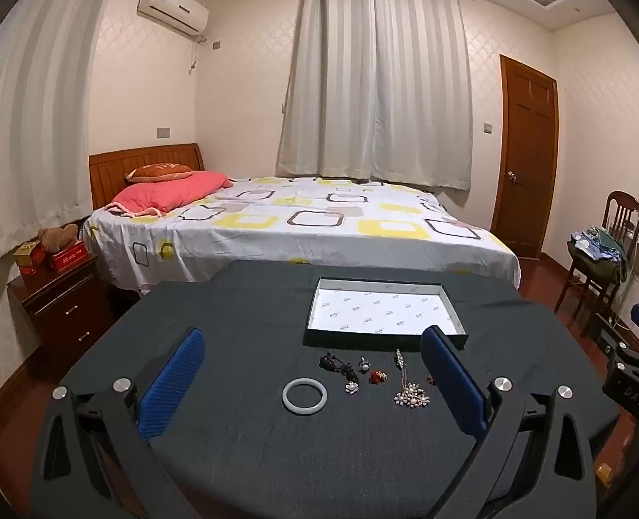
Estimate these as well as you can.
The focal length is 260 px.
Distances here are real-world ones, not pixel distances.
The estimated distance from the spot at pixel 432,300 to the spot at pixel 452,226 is 55.0cm.
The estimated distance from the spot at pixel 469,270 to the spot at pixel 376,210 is 54.8cm.
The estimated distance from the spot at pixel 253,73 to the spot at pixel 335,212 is 177.8cm.
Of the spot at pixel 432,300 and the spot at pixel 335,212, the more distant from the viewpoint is the spot at pixel 335,212.
